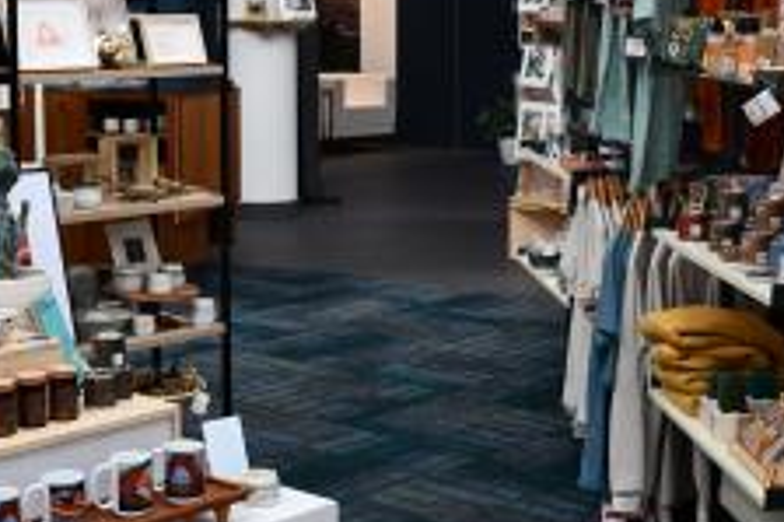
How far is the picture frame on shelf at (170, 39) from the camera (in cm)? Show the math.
Opposite edges: (136, 38), (205, 38)
Actual size: about 23.5 cm
Size in the image = 205 - 136 = 69 px
Focal length: about 1680 px
Distance = focal length * actual size / size in the image = 1680 * 23.5 / 69 = 572.2 cm
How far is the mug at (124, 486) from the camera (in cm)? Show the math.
Opposite edges: (86, 483), (154, 483)
Actual size: about 14.0 cm
Size in the image = 154 - 86 = 68 px
Distance = focal length * actual size / size in the image = 1680 * 14.0 / 68 = 345.9 cm
